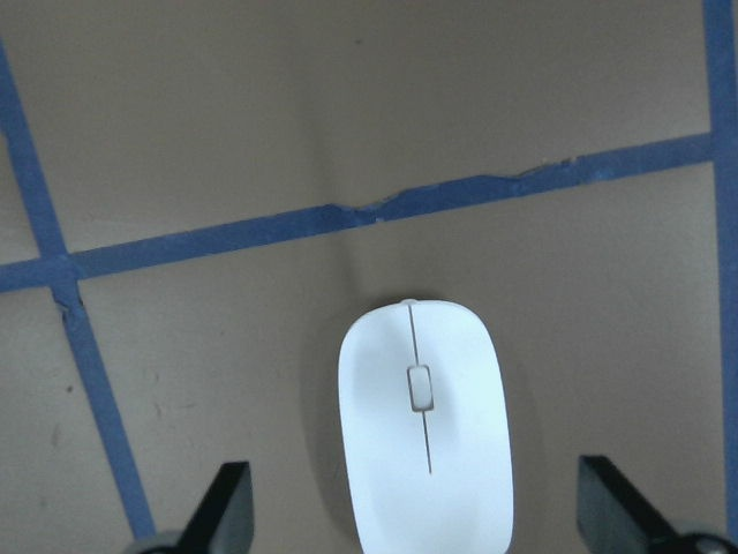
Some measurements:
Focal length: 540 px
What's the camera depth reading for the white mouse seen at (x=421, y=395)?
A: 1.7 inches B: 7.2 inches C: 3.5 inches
B
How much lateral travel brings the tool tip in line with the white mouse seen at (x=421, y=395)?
right: 0.2 inches
